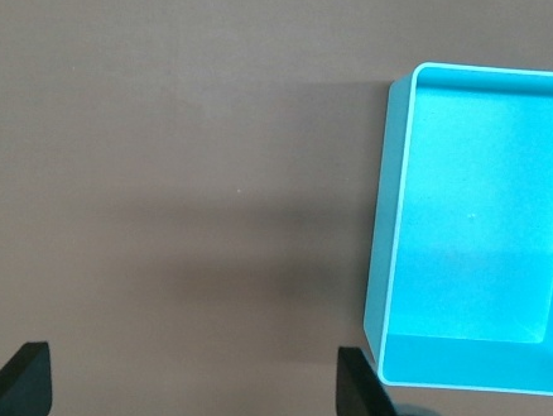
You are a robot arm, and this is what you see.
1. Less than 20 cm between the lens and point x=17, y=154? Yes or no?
no
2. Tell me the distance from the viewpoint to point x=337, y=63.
Measured from the camera, point x=337, y=63 is 54.5 cm away.
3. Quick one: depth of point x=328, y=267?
Looking through the camera, point x=328, y=267 is about 58.8 cm away.
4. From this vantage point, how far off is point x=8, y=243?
Point x=8, y=243 is at a depth of 55.6 cm.
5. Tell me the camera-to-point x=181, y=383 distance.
Along the camera's viewing axis, point x=181, y=383 is 60.3 cm out.
